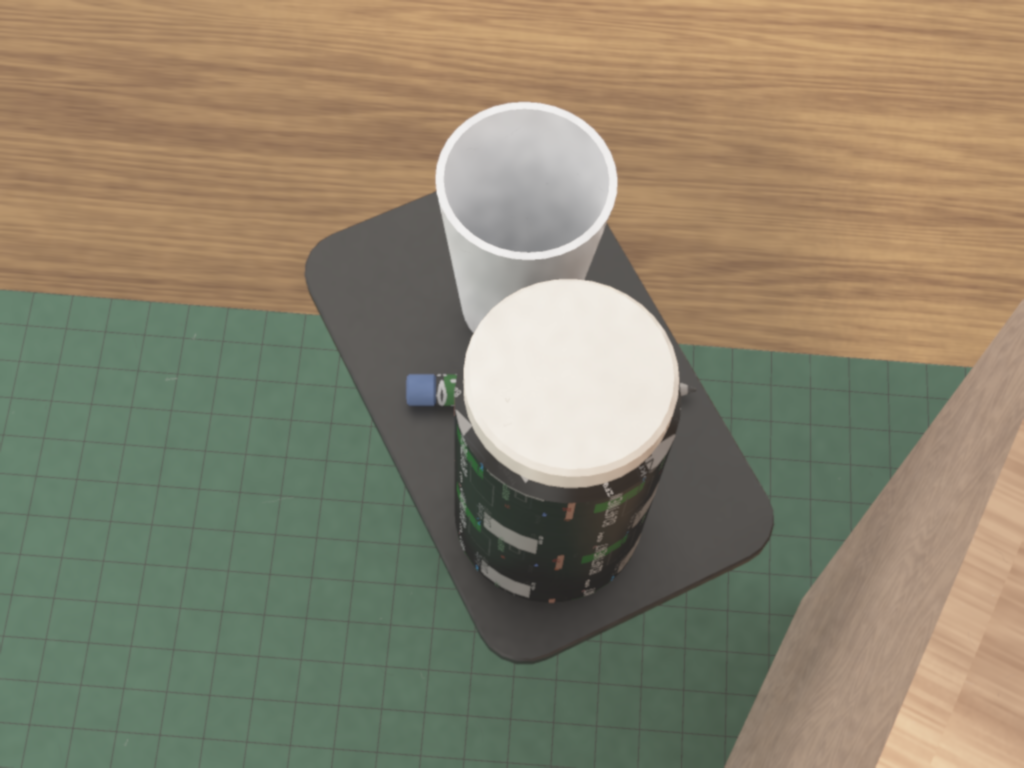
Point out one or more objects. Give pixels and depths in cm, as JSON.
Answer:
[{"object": "jar", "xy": [561, 437], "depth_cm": 54.0}]

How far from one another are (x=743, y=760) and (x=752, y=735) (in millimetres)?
21

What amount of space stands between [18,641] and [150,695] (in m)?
0.076

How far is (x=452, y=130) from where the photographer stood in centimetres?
172.0

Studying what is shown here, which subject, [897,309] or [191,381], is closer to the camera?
[191,381]

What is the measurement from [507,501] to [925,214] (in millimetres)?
1234

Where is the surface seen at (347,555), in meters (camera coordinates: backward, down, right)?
(-0.851, 0.092, -0.088)

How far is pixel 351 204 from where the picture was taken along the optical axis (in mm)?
1680

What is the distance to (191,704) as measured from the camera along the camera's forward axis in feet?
2.681

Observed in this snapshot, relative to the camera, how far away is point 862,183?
1.711 meters

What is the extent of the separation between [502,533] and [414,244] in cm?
18.8

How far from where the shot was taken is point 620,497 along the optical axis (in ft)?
1.836

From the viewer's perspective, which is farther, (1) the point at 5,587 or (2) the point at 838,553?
(1) the point at 5,587

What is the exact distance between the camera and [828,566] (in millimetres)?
781

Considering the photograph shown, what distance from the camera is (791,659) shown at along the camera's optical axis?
0.729 meters

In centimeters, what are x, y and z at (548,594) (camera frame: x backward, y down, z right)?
(-65.7, 8.7, 1.5)

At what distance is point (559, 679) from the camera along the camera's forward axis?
0.829 m

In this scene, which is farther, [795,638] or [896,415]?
[896,415]
